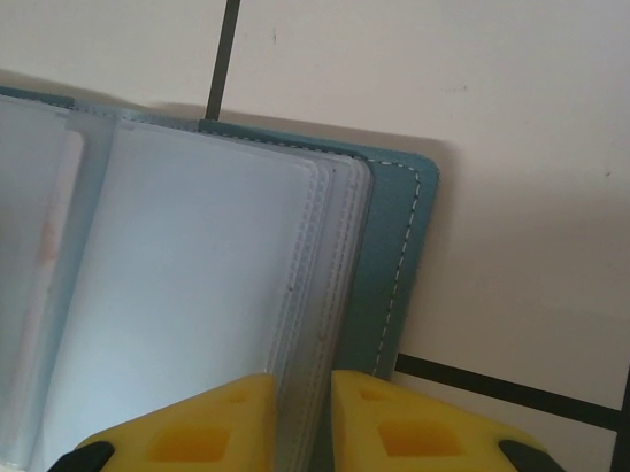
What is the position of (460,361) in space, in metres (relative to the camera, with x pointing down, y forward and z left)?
(0.026, 0.095, -0.030)

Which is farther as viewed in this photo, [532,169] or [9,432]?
[9,432]

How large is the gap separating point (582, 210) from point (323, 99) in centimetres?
5.9

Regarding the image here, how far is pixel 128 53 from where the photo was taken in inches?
4.83

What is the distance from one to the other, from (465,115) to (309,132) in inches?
1.35

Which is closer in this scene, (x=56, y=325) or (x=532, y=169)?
(x=532, y=169)

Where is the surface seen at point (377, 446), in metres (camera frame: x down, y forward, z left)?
(0.029, 0.064, -0.009)

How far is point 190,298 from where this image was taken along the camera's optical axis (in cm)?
9.9

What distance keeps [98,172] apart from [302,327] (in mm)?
65

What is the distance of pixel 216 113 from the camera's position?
0.374 ft

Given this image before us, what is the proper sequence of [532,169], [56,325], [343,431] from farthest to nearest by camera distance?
[56,325] > [532,169] > [343,431]

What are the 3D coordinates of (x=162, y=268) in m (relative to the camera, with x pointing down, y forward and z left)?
(0.007, 0.102, 0.035)

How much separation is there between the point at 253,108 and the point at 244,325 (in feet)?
0.173

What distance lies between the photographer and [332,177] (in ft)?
0.293

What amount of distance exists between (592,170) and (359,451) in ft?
0.227

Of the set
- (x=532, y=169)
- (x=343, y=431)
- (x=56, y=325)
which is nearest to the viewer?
(x=343, y=431)

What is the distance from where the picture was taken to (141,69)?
12.1cm

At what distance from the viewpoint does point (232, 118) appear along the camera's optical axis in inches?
4.43

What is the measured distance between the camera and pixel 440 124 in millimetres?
98

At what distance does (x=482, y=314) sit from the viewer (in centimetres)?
9.4

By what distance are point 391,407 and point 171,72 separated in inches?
3.85

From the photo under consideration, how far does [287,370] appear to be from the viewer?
0.298 ft
